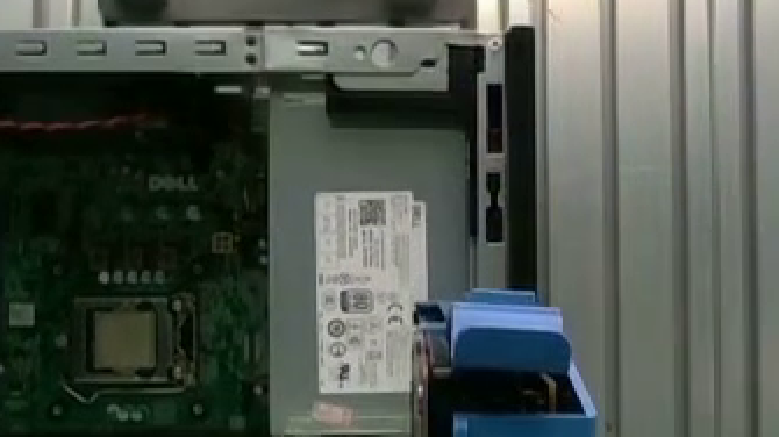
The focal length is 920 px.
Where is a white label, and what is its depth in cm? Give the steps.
Position in the image: (368, 233)
Opposite edges: (369, 194), (373, 392)
Size in the image = sqrt((373 - 369)**2 + (392 - 194)**2) = 198 px
Physical size ~ 7.6 cm
Distance = focal length * physical size / size in the image = 920 * 7.6 / 198 = 35.3 cm
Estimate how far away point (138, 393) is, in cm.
48.7
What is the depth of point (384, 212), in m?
0.36
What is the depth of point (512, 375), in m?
0.13
